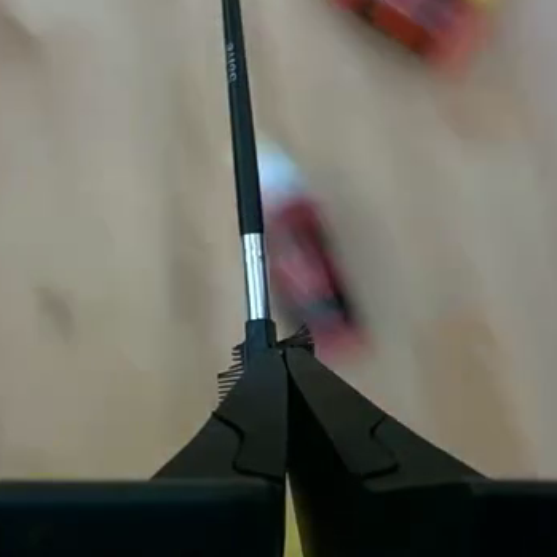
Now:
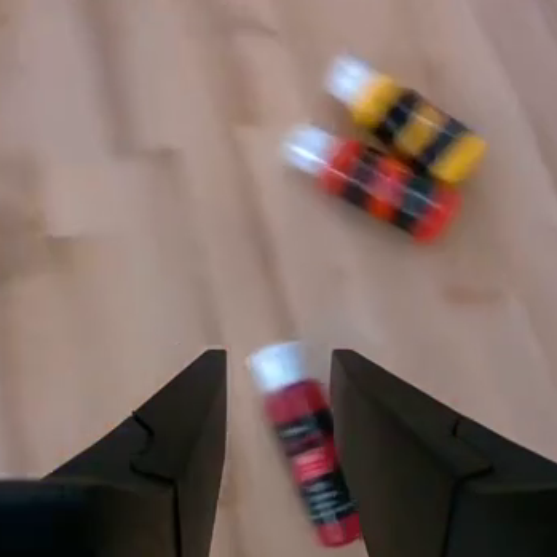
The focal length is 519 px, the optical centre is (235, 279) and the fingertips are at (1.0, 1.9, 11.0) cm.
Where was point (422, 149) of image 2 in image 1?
out of view
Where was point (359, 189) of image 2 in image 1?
out of view
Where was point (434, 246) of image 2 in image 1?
[447, 76]
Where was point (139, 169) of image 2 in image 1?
out of view
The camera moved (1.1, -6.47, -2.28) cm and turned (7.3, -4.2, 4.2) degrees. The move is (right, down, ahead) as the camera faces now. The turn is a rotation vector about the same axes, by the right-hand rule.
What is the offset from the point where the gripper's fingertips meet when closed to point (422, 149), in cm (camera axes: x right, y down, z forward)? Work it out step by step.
Match in image 1: out of view, so can't triangulate
Depth by eye ≈ 29.6 cm
Right of the camera = (x - centre x) × depth / focal length = (422 - 235) × 29.6 / 519 = 10.7 cm
Down from the camera = (y - centre y) × depth / focal length = (149 - 279) × 29.6 / 519 = -7.4 cm
Offset = (right, down, depth) - fingertips = (10.7, -7.4, 29.6) - (1.0, 1.9, 11.0) = (9.7, -9.3, 18.6) cm
Is that point where the fingertips would close? no
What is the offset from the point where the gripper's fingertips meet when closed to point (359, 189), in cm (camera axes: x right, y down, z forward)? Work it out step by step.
Match in image 1: out of view, so can't triangulate
Depth by eye ≈ 29.3 cm
Right of the camera = (x - centre x) × depth / focal length = (359 - 235) × 29.3 / 519 = 7.0 cm
Down from the camera = (y - centre y) × depth / focal length = (189 - 279) × 29.3 / 519 = -5.1 cm
Offset = (right, down, depth) - fingertips = (7.0, -5.1, 29.3) - (1.0, 1.9, 11.0) = (6.0, -7.0, 18.3) cm
Is that point where the fingertips would close? no
